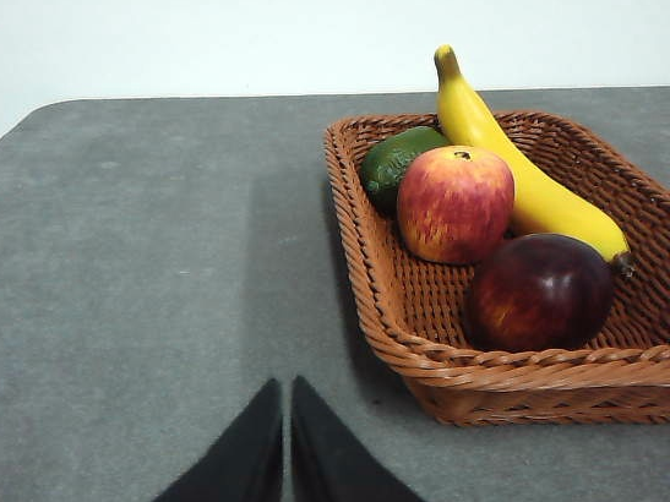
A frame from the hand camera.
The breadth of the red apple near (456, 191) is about 66 millimeters.
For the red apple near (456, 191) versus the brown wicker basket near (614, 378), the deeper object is the red apple.
